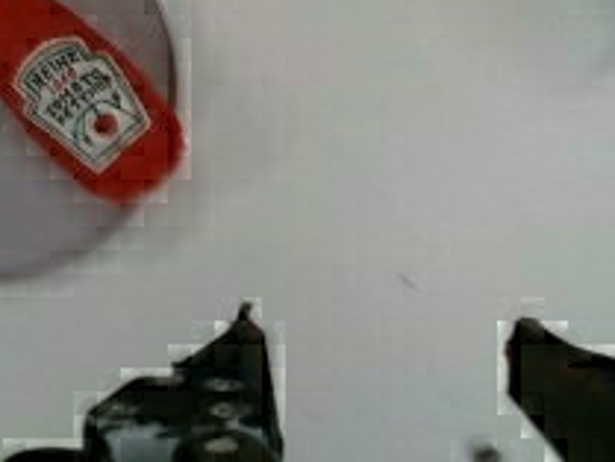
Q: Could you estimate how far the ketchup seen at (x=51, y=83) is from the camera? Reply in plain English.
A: Looks like 0.466 m.
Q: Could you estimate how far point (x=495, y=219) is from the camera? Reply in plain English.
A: Looks like 0.569 m.
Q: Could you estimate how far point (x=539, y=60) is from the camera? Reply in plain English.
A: Looks like 0.568 m.
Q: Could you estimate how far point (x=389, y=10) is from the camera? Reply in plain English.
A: Looks like 0.554 m.
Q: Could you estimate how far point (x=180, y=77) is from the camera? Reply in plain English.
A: Looks like 0.531 m.
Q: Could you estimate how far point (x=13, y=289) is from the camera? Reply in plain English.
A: Looks like 0.527 m.
